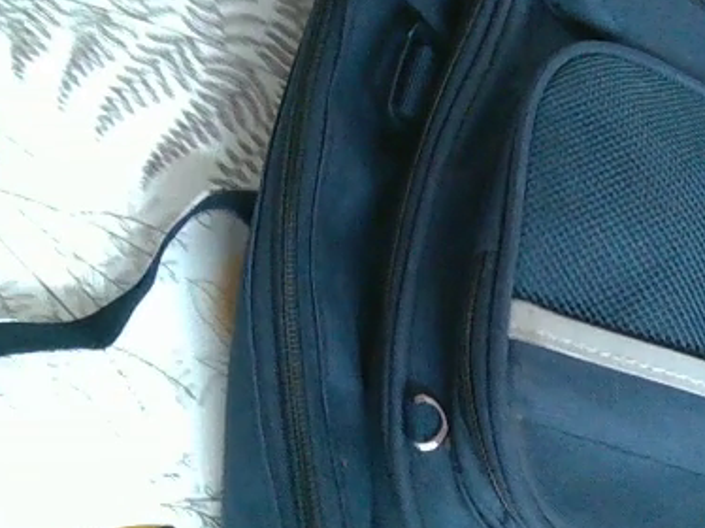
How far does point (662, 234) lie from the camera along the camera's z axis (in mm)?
192

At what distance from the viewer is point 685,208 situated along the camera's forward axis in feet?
0.648

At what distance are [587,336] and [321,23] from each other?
10.5 centimetres

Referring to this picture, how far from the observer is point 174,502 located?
23.4 cm

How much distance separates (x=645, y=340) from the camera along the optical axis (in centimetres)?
18.1

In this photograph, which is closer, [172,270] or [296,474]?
[296,474]

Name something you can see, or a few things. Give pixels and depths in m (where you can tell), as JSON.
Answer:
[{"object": "small metal ring", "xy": [428, 419]}, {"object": "bag", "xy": [677, 247], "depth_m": 0.193}]

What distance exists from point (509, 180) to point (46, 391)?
14.4 centimetres

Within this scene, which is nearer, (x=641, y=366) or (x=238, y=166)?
(x=641, y=366)

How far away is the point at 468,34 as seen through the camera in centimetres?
19.8

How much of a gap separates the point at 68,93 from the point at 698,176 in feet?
0.608

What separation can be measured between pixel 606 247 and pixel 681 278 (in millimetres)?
26

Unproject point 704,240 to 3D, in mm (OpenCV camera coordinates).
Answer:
(99, -7, 197)

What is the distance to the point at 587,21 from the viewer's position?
0.217 metres

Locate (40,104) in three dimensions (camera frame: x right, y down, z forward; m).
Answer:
(-0.089, -0.046, 0.223)

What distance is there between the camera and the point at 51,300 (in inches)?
8.73

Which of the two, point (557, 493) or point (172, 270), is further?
point (172, 270)

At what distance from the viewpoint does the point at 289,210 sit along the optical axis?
175 mm
